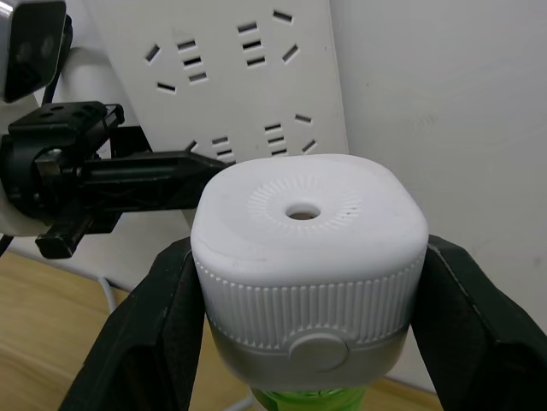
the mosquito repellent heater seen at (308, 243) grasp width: 50 mm.
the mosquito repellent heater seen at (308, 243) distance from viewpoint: 71 mm.
